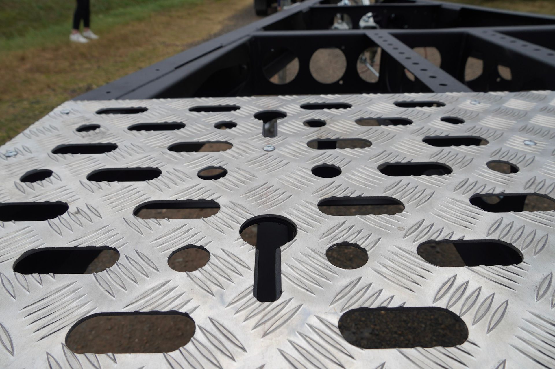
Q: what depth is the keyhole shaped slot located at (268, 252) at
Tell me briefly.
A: It's roughly 49.3 cm from the lens.
